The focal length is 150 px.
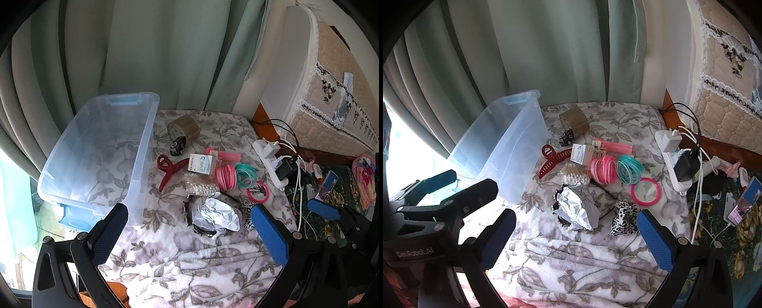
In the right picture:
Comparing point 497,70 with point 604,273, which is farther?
point 497,70

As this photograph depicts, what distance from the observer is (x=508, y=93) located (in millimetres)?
503

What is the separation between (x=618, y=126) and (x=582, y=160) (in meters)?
0.20

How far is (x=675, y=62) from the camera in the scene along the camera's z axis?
247 millimetres

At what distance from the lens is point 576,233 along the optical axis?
0.28 m

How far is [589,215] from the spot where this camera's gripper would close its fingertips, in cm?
11.2

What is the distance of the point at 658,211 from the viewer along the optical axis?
26.9 centimetres

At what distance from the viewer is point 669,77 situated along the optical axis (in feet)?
1.01

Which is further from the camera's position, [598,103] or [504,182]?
[598,103]

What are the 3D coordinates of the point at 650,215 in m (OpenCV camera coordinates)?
(0.056, 0.036, 0.093)

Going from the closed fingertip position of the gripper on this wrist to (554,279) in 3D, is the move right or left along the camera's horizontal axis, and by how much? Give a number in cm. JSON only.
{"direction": "left", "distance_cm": 3.4}

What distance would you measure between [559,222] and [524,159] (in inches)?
6.95

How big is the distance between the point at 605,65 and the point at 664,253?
48.0 cm

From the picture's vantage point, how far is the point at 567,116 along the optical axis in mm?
388

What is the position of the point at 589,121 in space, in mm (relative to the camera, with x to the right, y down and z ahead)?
(50, -152, 474)

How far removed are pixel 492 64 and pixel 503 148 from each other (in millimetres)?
378

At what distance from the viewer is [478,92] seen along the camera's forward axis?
1.406ft

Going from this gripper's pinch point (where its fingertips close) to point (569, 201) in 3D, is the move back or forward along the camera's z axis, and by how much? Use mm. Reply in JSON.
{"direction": "forward", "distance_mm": 119}

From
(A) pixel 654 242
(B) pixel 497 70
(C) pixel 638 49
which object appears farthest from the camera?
(B) pixel 497 70

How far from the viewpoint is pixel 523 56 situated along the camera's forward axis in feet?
1.16

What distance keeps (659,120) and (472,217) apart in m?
0.69

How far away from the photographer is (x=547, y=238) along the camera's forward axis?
28.8 centimetres

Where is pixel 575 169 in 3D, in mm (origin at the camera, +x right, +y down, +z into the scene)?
(1, 8, 336)

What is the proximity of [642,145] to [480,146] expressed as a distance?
49.6 centimetres

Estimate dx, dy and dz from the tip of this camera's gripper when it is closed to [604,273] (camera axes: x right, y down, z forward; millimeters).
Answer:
(45, 136, 53)

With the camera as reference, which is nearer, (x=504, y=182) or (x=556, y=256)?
(x=556, y=256)

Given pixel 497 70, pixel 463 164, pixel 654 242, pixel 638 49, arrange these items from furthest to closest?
pixel 497 70
pixel 463 164
pixel 638 49
pixel 654 242
